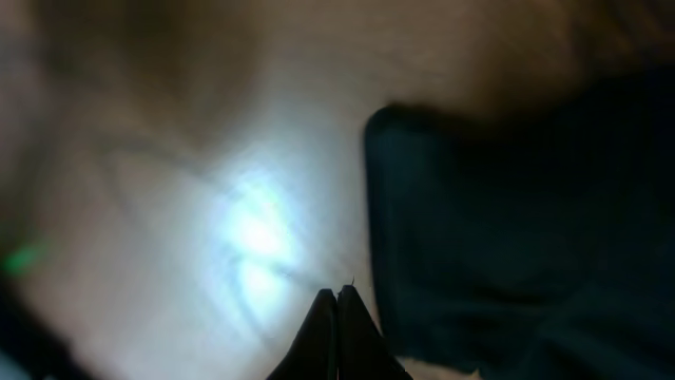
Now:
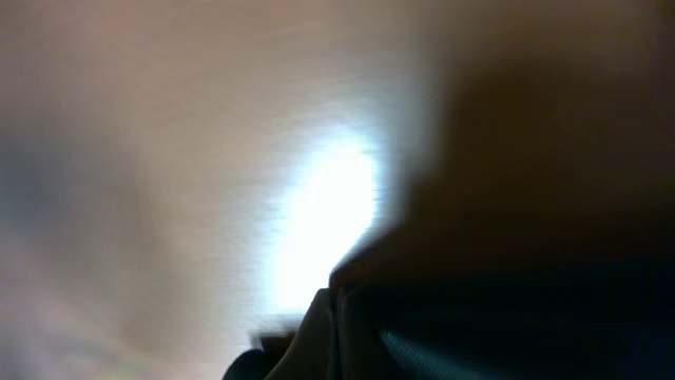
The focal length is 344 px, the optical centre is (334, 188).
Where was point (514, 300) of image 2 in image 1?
[424, 116]
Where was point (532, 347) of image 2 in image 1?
[426, 140]
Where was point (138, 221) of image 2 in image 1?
[229, 52]
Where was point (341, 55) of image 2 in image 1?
out of view
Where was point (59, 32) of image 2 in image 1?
out of view
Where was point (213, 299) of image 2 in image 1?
[264, 108]
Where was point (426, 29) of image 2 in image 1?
out of view
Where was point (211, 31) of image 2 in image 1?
out of view
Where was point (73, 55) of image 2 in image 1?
out of view
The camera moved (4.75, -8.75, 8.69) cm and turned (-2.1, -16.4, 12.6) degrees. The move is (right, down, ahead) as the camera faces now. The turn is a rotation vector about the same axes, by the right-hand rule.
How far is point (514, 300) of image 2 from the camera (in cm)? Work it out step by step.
Same point in image 1: (424, 116)
Lens distortion: small
With the camera's turn undone = (424, 116) rotated by (2.1, 16.4, -12.6) degrees = (519, 61)
Shift in y = 61 − 300 = -239 px
Pixels from centre = 61 − 188 = -127 px
Depth = (focal length × move down − pixels from centre × move ahead) / shift = (344 × (-8.75) − (-127) × 8.69) / (-239) = (-3010 − (-1103.63)) / (-239) = -1906.37 / (-239) = 8.0 cm
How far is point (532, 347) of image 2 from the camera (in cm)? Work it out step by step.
Same point in image 1: (426, 140)
Lens distortion: small
With the camera's turn undone = (426, 140) rotated by (2.1, 16.4, -12.6) degrees = (527, 87)
Shift in y = 87 − 347 = -260 px
Pixels from centre = 87 − 188 = -101 px
Depth = (focal length × move down − pixels from centre × move ahead) / shift = (344 × (-8.75) − (-101) × 8.69) / (-260) = (-3010 − (-877.69)) / (-260) = -2132.31 / (-260) = 8.2 cm
